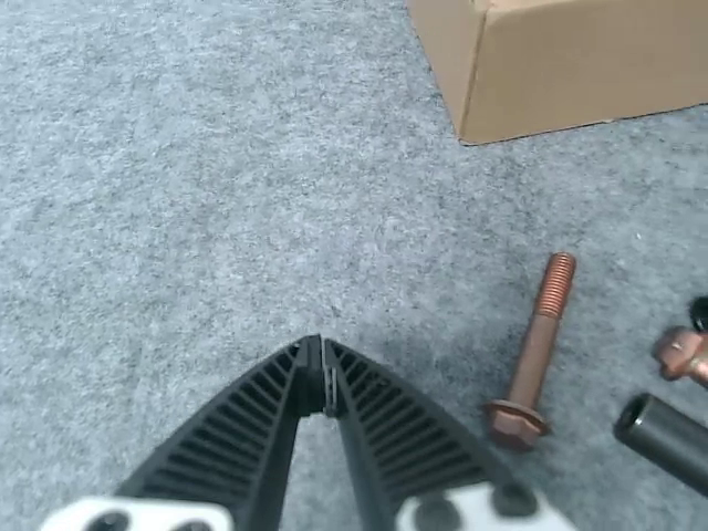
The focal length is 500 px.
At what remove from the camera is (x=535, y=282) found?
190mm

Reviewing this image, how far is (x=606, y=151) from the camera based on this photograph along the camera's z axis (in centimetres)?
21.7

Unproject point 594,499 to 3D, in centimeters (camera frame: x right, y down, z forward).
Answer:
(7.5, 7.3, 15.6)

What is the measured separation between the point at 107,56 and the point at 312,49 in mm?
108

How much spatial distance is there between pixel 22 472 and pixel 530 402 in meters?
0.17

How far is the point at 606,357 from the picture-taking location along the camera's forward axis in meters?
0.18

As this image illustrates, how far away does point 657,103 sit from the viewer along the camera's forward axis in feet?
0.72

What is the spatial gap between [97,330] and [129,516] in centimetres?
13.9

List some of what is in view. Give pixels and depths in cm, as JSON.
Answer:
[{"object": "box", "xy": [553, 66], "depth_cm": 19.2}]

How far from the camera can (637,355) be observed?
17.6cm

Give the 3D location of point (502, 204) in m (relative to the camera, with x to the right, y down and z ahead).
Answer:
(0.062, -0.025, 0.207)

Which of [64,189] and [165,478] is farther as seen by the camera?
[64,189]

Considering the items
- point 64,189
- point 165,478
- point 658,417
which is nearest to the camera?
point 165,478

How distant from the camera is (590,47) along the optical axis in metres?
0.19

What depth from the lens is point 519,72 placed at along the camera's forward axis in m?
0.19

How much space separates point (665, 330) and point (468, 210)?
8.3 cm

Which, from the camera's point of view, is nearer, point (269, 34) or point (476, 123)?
point (476, 123)

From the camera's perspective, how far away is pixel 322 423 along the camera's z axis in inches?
6.70
